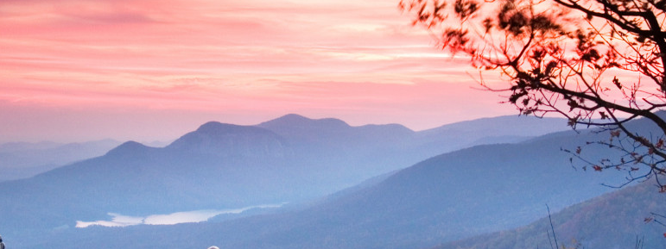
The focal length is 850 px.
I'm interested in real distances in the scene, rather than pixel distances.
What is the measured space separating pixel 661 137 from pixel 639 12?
2.27 metres

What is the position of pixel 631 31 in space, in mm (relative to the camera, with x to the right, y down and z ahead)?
(2679, -839, 7896)

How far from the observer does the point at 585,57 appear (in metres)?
8.23

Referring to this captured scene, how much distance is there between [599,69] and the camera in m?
8.30

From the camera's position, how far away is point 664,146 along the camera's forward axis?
9.23 meters

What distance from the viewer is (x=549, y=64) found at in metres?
8.09

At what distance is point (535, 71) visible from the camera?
8054 mm

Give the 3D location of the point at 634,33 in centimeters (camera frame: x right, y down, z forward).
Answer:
(274, -83, 801)

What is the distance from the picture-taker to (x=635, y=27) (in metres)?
7.96

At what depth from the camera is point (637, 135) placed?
26.8ft

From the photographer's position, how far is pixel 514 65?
8102 millimetres

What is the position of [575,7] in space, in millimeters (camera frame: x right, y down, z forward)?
(2242, -1090, 8102)

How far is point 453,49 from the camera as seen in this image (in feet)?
27.5
